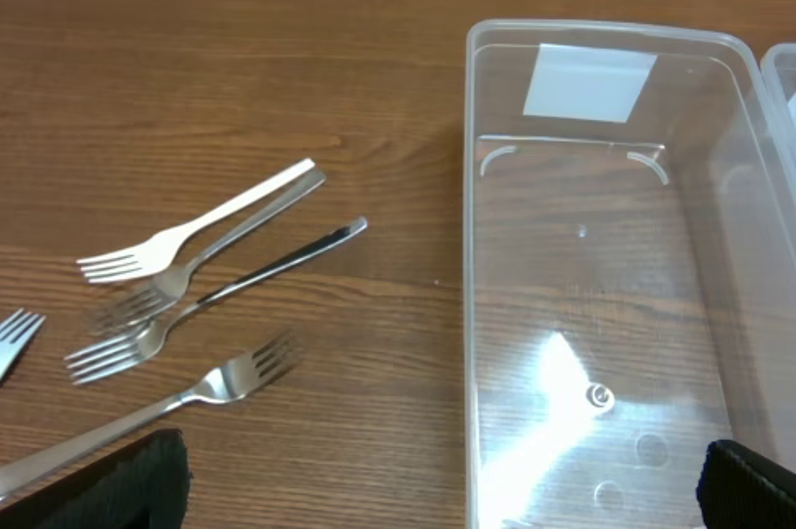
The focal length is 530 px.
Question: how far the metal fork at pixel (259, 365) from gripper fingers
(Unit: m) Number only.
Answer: 0.255

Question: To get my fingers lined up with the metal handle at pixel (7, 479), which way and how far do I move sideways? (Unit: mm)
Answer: left 241

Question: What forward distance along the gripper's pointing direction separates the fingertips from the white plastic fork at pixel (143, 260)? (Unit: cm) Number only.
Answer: 24.5

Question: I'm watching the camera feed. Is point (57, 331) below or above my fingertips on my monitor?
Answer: above

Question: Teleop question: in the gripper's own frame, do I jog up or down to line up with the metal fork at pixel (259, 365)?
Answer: down

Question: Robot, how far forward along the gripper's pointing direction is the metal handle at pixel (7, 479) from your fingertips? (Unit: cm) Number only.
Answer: 13.5

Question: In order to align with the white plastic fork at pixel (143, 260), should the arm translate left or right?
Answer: left

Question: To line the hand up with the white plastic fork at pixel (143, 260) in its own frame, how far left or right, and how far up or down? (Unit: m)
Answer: left 0.201; down 0.075

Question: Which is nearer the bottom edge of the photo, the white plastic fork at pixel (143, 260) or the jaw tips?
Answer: the jaw tips

